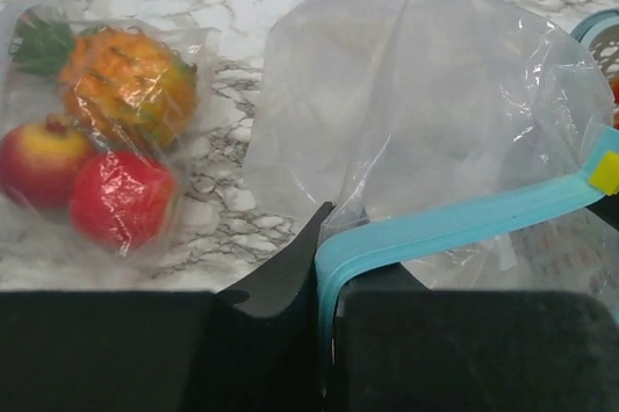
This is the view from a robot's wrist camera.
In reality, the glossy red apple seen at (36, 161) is 6.4cm wide.
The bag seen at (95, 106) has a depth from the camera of 34.8cm.
